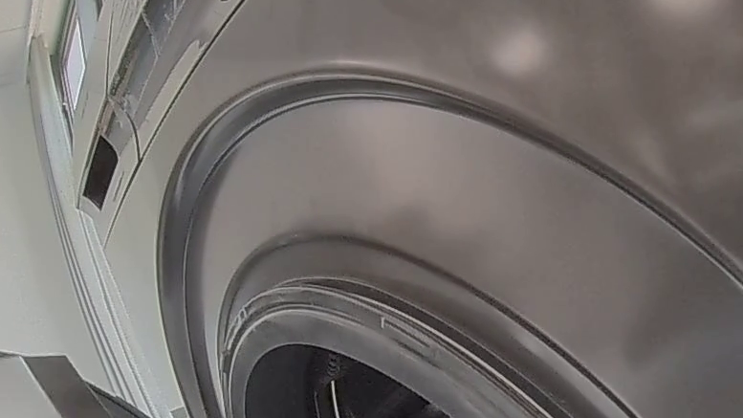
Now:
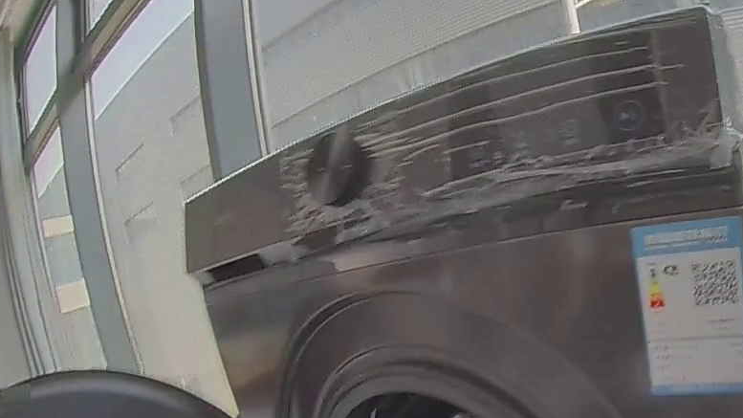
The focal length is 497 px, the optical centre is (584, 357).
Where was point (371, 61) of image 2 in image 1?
out of view
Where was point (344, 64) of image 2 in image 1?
out of view
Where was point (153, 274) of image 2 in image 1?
hidden
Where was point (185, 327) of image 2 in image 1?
hidden
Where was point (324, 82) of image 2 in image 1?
hidden
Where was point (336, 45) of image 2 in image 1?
out of view
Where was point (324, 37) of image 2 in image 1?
out of view
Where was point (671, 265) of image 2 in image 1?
out of view
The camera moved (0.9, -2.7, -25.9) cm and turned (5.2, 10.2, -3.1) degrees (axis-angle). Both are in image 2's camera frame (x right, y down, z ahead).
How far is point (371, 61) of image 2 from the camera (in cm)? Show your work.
Match in image 1: out of view, so can't triangulate
Depth by eye ~ 105.3 cm
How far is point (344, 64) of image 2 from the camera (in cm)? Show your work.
Match in image 1: out of view, so can't triangulate
Depth by eye ~ 108.3 cm
